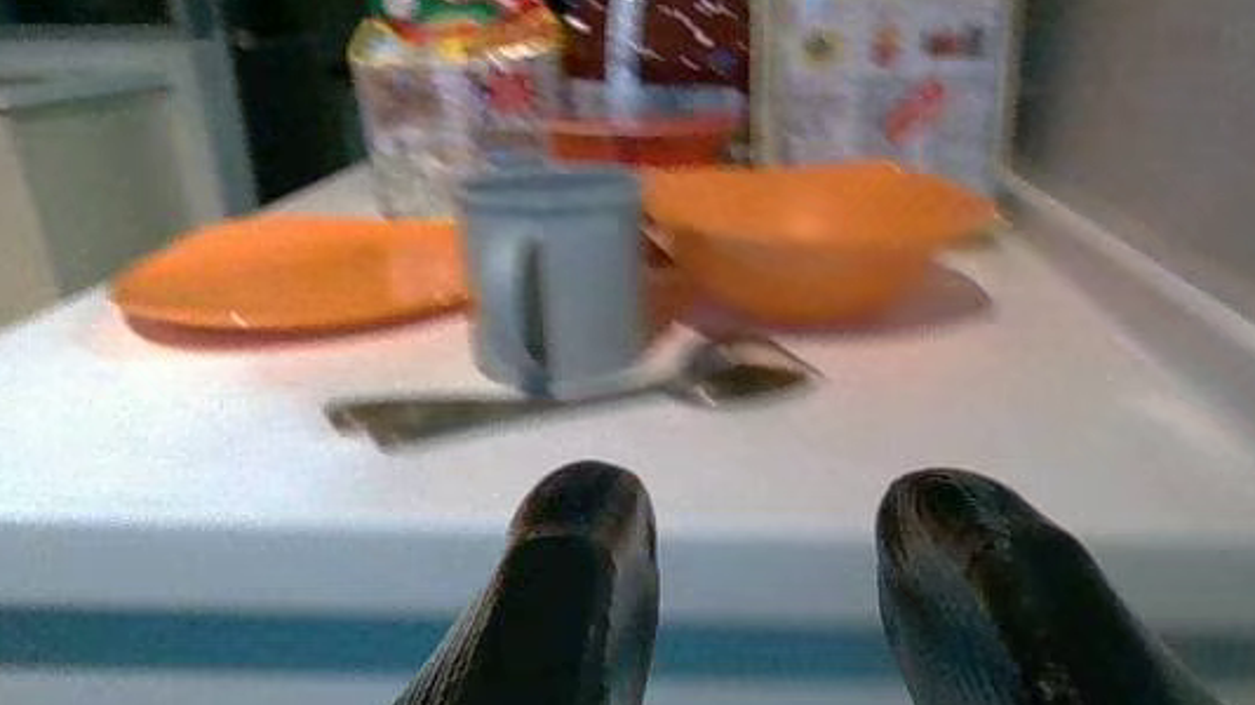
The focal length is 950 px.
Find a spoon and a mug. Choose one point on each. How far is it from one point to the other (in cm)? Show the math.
Spoon: at (722, 372), depth ≈ 39.6 cm
Mug: at (548, 236), depth ≈ 35.7 cm
Gap in the image plane ≈ 8.3 cm
Depth gap = 39.6 - 35.7 = 3.9 cm
Straight-line distance = √(gap in the image plane² + depth gap²) = √(8.3² + 3.9²) = 9.2 cm
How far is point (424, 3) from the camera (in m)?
0.713
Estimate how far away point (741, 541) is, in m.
0.284
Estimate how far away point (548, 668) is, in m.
0.065
